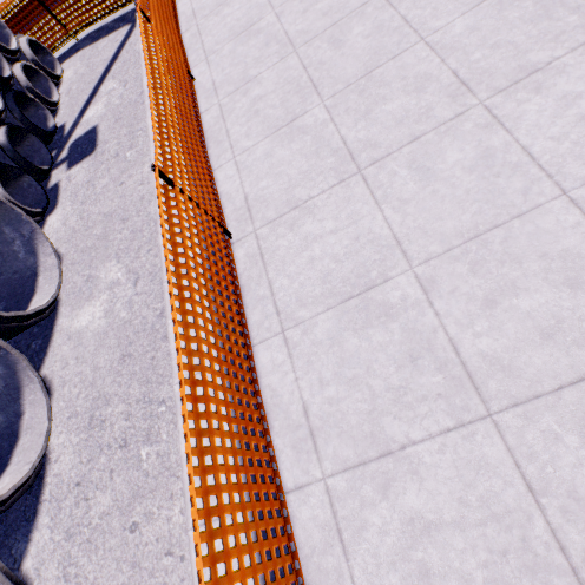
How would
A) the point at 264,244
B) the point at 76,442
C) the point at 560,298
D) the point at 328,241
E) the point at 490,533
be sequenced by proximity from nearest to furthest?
the point at 490,533
the point at 560,298
the point at 328,241
the point at 264,244
the point at 76,442

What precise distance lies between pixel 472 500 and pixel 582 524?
0.57 m

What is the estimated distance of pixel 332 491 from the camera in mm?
2686

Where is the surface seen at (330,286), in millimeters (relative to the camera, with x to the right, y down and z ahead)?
(355, -55, 3370)

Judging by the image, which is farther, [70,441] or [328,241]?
[70,441]

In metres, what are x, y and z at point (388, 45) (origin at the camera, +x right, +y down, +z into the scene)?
(1.12, -2.83, 4.29)

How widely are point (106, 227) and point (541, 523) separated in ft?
19.5

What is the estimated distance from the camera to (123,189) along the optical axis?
19.3 feet

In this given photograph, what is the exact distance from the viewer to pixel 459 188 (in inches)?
125

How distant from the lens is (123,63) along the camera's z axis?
7834 millimetres

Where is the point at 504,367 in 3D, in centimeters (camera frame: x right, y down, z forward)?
(145, 51, 248)

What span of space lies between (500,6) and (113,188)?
554cm

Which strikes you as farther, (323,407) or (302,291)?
(302,291)

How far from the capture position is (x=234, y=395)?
2749 millimetres

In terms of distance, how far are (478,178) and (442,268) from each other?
0.88m

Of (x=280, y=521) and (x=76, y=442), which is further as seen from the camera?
(x=76, y=442)

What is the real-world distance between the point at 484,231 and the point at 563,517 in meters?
1.96

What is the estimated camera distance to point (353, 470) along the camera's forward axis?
2.68 metres

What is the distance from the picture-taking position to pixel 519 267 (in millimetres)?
2693

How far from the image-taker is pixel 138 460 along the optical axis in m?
3.76

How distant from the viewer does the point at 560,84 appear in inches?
123

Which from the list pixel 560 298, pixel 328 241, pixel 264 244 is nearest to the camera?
pixel 560 298

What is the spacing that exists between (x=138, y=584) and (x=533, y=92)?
5424 mm
